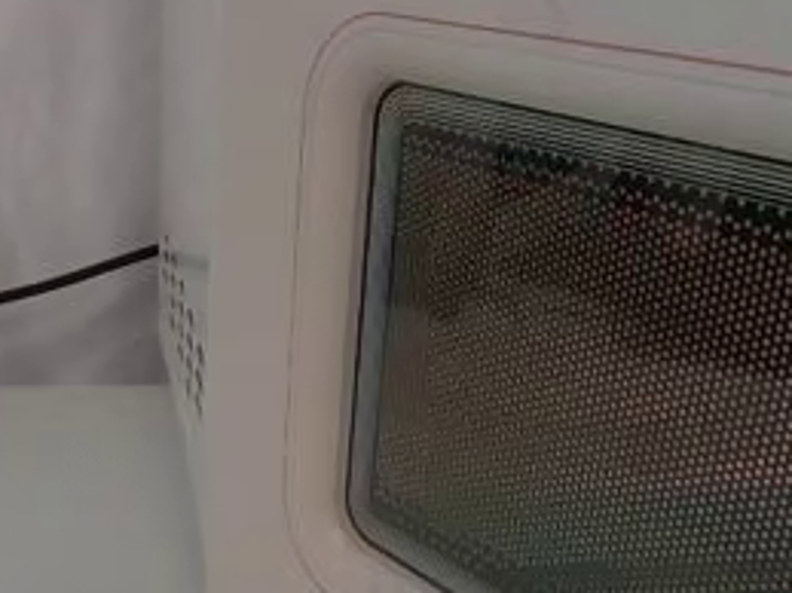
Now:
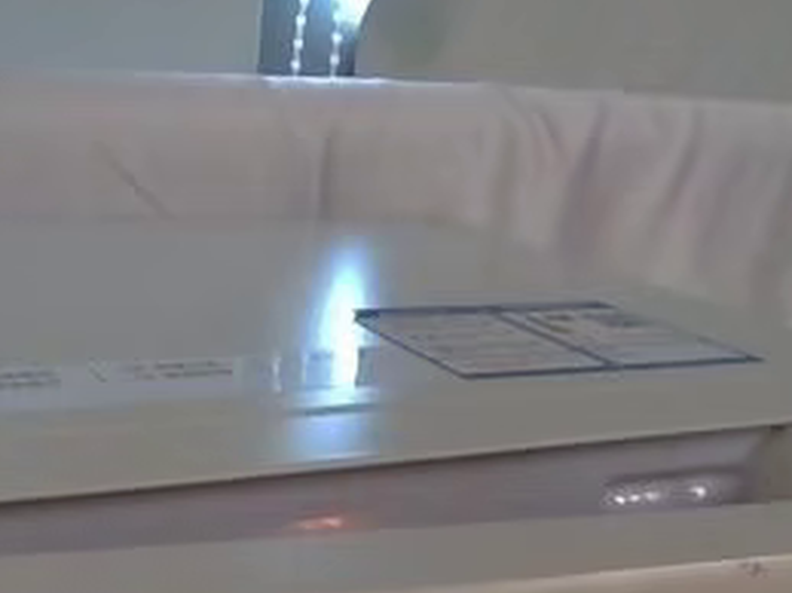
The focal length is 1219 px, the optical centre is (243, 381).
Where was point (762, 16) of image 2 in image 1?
out of view
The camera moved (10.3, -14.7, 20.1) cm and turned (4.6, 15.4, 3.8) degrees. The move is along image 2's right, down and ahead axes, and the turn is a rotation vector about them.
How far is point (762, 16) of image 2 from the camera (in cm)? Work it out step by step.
Same point in image 1: out of view, so can't triangulate
Depth ≈ 85.1 cm
